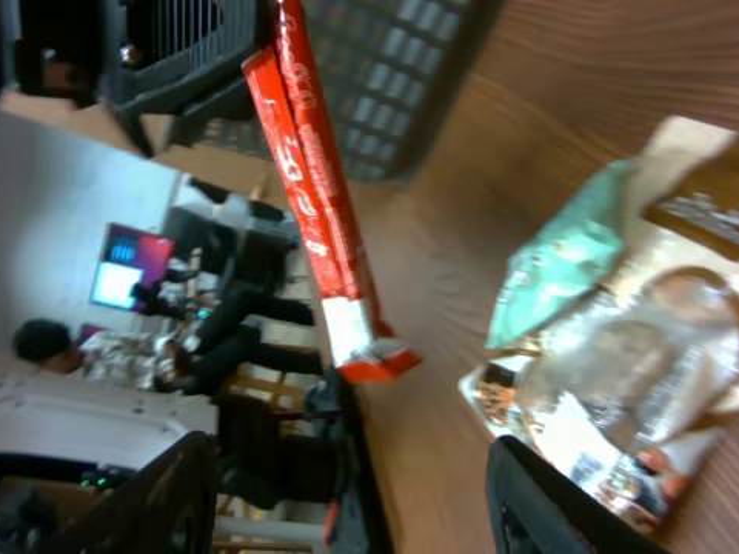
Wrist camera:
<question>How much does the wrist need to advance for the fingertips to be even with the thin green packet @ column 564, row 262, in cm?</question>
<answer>18.0 centimeters</answer>
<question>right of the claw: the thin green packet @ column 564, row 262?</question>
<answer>Yes</answer>
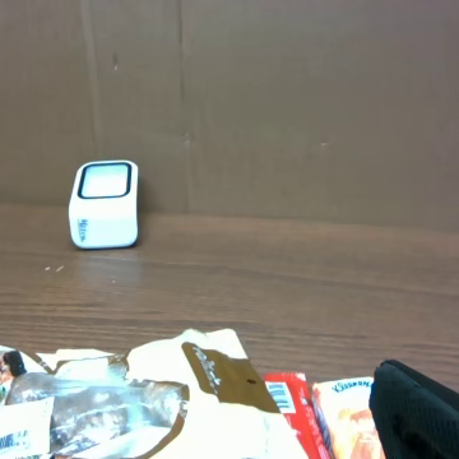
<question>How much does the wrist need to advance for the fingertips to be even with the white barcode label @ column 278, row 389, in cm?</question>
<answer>16.6 centimeters</answer>
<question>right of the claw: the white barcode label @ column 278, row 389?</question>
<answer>Yes</answer>
